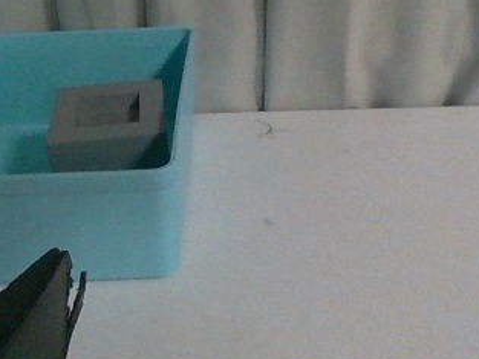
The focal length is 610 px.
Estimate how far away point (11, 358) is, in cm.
7.8
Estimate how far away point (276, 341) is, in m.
0.392
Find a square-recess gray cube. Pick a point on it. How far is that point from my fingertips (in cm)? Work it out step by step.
Where the fingertips would meet: at (291, 254), depth: about 10.0 cm
Square-recess gray cube: at (106, 126), depth: about 46.5 cm
Forward = object depth - fingertip depth = 46.5 - 10.0 = 36.5 cm
Right of the fingertips: about -11.3 cm
Down from the fingertips: about -1.6 cm
Total distance = sqrt(forward^2 + right^2 + down^2) = sqrt(36.5^2 + (-11.3)^2 + (-1.6)^2) = 38.2 cm
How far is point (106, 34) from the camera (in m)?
0.571
